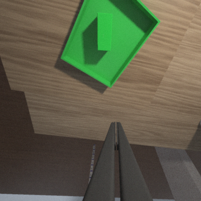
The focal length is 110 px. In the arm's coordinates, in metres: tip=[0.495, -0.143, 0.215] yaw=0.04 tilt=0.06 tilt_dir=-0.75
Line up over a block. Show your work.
Block: pixel (104, 31)
Spot straight below the gripper: (111, 59)
Error right in the picture ≈ -0.012 m
Error up in the picture ≈ 0.068 m
Picture right, in the arm's axes = (cos(yaw), sin(yaw)) = (cos(0.04), sin(0.04)) = (0.999, 0.040)
Picture up, in the arm's axes = (-sin(yaw), cos(yaw)) = (-0.040, 0.999)
Move = error right × picture right + error up × picture up = -0.012 × (0.999, 0.040) + 0.068 × (-0.040, 0.999) = (-0.015, 0.067) m
Goal = tip + move = (0.495, -0.143) + (-0.015, 0.067) = (0.480, -0.076) m
Distance to move = √((-0.015)² + 0.067²) = 0.069 m
Lined up before the move (within 0.02 m)? 0.069 ≥ 0.02, so no
